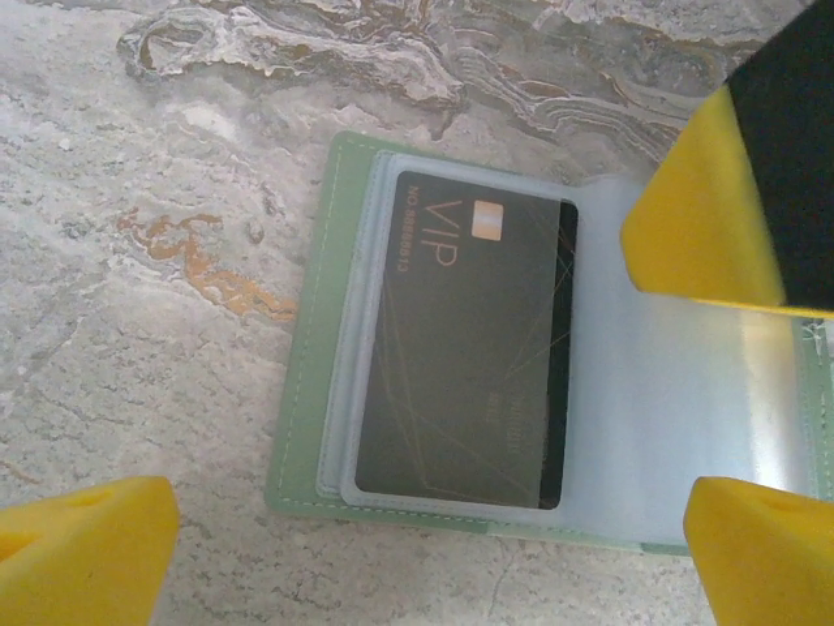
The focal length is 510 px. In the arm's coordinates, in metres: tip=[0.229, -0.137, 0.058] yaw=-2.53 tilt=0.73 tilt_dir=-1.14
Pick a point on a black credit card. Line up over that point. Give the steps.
Black credit card: at (464, 423)
Spot straight below the gripper: (407, 493)
Offset right in the picture ≈ 0.015 m
Offset up in the picture ≈ 0.018 m
Picture right, in the arm's axes = (cos(yaw), sin(yaw)) = (cos(-2.53), sin(-2.53)) = (-0.819, -0.574)
Picture up, in the arm's axes = (-sin(yaw), cos(yaw)) = (0.574, -0.819)
Move = offset right * picture right + offset up * picture up = 0.015 * (-0.819, -0.574) + 0.018 * (0.574, -0.819) = (-0.002, -0.023) m
Goal = tip + move = (0.229, -0.137) + (-0.002, -0.023) = (0.227, -0.160) m
Length of the move = sqrt((-0.002)^2 + (-0.023)^2) = 0.023 m
Lined up before the move (within 0.02 m)? 0.023 >= 0.02, so no
